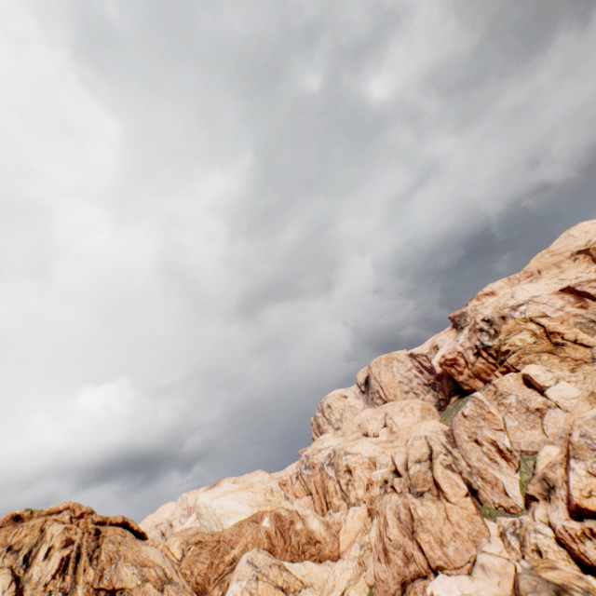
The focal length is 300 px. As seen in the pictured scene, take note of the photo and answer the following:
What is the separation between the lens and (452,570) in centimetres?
2228

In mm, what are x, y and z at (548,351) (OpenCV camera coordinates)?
(23572, 5048, 28094)

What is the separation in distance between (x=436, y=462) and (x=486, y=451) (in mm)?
4224

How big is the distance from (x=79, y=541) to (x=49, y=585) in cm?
547

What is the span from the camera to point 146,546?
3944 cm

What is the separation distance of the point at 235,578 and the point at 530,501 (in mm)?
36273

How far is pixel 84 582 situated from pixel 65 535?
567cm

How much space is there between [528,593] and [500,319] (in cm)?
6737

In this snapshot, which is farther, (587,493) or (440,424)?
(440,424)

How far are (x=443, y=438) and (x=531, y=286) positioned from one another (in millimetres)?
62015

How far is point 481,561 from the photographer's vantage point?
20062 mm

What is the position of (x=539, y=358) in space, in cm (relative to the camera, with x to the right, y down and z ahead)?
(2252, 568, 2777)

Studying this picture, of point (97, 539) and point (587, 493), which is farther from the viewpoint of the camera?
point (97, 539)

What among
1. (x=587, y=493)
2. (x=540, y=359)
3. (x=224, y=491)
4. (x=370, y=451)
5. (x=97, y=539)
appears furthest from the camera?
(x=370, y=451)

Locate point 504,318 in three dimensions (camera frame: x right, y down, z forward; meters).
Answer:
(49.10, 4.77, 70.94)

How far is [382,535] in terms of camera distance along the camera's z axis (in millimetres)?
27359

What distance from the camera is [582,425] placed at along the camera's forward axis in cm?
1916

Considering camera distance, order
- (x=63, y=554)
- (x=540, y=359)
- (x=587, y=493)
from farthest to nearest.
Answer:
(x=63, y=554) > (x=540, y=359) > (x=587, y=493)

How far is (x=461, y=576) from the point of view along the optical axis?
20.5m

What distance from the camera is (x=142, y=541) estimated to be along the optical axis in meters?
43.9

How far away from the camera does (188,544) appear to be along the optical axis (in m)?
65.6

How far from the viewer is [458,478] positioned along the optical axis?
2473 centimetres

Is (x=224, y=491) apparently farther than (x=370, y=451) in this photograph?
No
